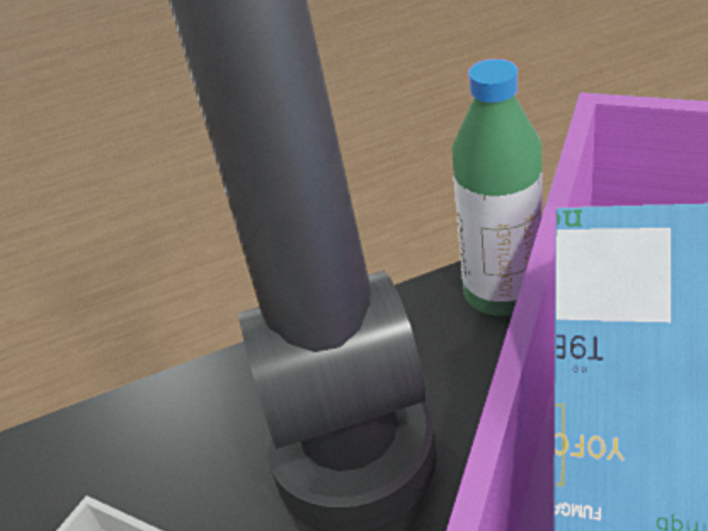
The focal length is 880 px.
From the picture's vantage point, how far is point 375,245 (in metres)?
2.01

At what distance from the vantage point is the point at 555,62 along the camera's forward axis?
2496 mm

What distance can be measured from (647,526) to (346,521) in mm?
196

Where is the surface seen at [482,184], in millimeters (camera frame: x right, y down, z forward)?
(83, -52, 562)

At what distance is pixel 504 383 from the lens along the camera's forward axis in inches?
17.30

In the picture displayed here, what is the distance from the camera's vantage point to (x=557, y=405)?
1.290 ft

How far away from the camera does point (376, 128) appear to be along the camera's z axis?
2.37 metres

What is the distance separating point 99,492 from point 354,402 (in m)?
0.21

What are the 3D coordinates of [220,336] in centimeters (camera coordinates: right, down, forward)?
(-28.0, 14.8, 186.2)

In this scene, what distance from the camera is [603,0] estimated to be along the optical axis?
8.971 ft

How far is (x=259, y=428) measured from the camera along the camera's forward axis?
59.6 cm

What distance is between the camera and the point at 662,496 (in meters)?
0.37
